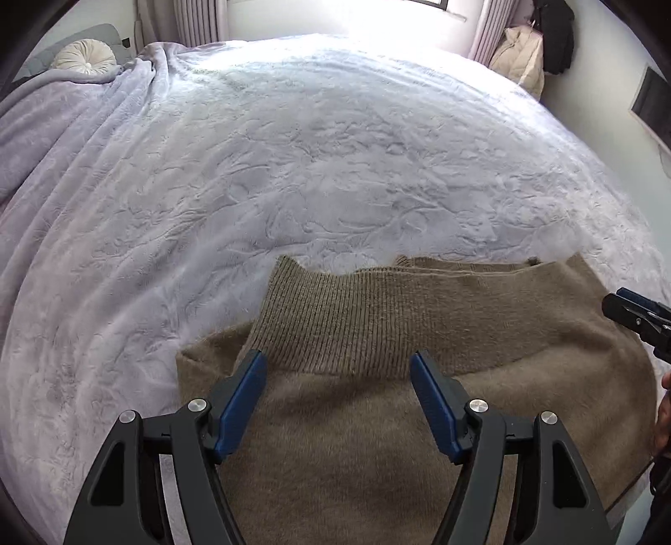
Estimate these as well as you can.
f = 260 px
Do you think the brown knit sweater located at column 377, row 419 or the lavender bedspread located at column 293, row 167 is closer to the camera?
the brown knit sweater
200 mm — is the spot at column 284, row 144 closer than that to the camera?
nope
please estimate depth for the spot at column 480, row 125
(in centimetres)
33.2 cm
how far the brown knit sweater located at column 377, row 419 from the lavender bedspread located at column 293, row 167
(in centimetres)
23.3 cm
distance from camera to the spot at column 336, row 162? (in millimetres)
246 mm
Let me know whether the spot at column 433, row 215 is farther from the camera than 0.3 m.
nope
